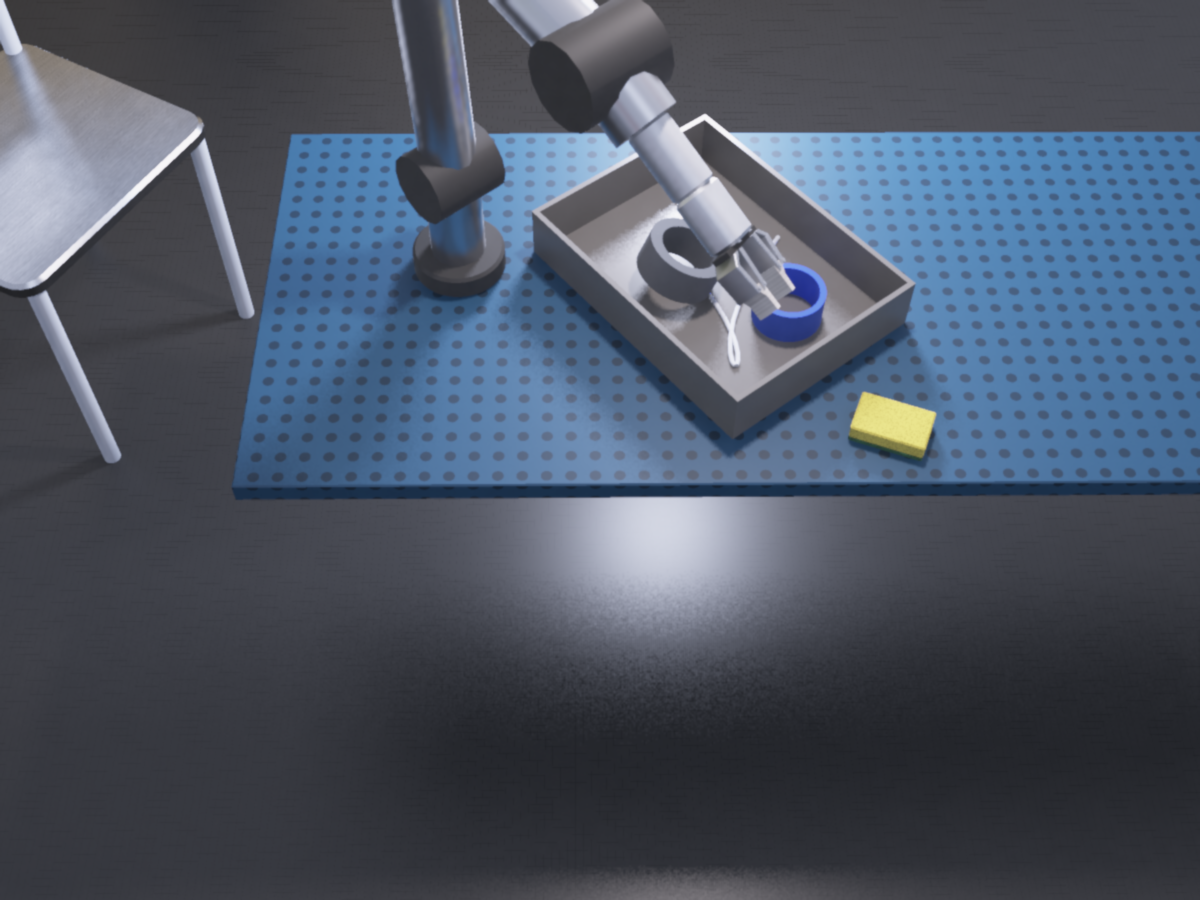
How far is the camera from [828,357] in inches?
69.68

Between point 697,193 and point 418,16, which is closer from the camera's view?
point 697,193

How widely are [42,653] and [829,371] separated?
4.373ft

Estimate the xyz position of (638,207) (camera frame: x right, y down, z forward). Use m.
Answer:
(0.053, -0.334, 1.970)

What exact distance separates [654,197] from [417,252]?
1.129 ft

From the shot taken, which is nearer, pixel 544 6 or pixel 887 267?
pixel 544 6

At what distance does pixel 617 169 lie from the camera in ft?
6.280

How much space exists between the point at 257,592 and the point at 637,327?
90.2 cm

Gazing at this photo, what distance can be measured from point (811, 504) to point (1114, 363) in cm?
72.2

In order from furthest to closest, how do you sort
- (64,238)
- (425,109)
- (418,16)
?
(64,238)
(425,109)
(418,16)

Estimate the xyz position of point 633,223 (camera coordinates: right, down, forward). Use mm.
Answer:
(46, -309, 1952)

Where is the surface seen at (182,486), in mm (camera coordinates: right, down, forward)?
(-717, 63, 2460)

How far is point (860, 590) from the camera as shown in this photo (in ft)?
7.703

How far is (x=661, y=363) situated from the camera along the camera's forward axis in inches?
70.56

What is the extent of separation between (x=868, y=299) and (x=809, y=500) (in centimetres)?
64.2

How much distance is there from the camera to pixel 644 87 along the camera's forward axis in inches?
51.52

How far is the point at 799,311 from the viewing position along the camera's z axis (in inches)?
73.28

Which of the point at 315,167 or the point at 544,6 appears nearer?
the point at 544,6

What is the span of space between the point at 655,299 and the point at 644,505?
0.641 metres

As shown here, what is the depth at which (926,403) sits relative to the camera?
5.835 feet

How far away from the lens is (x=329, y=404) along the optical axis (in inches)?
69.76

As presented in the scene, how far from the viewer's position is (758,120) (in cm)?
300.9

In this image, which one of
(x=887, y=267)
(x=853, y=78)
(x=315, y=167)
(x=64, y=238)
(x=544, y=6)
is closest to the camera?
(x=544, y=6)
